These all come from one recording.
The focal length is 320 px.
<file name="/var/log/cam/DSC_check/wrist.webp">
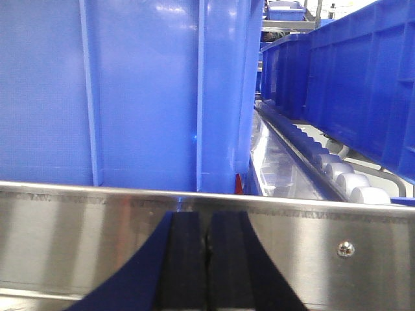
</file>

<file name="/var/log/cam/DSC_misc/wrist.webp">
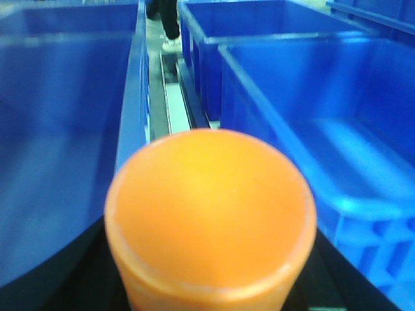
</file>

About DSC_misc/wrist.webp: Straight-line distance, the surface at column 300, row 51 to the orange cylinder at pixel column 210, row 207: 0.55 m.
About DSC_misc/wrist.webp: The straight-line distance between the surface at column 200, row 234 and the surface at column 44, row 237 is 0.38 m.
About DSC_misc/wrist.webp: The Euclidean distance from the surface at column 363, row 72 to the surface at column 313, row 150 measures 0.19 m.
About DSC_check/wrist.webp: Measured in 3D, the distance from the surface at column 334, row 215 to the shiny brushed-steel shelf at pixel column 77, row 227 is 0.16 m.
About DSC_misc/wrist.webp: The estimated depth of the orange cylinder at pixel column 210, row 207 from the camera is 0.07 m.
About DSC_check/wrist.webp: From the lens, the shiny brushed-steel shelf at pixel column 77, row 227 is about 0.20 m away.
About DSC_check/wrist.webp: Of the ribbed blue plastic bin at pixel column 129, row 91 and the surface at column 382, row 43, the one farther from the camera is the surface at column 382, row 43.
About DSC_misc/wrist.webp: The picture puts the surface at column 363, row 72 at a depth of 0.60 m.
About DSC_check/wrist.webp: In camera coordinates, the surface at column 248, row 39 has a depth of 0.21 m.
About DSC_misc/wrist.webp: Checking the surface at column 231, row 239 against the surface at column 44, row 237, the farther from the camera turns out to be the surface at column 44, row 237.
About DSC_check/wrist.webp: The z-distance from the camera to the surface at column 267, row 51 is 0.83 m.
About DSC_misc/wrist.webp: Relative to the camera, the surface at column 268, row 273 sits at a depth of 0.06 m.
